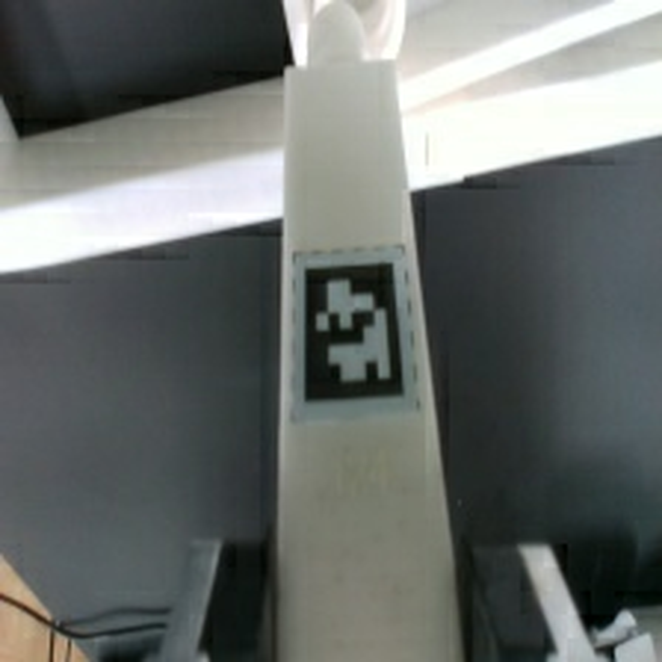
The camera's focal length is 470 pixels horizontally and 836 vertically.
The picture puts the surface at (93, 421) at a depth of 31.6 centimeters.
Comparing the surface at (403, 99) and the surface at (258, 486), the smaller distance from the camera belongs to the surface at (403, 99).
In this image, the depth of the surface at (577, 220) is roughly 25.0 centimeters.
The depth of the surface at (81, 267) is 25.8 centimeters.
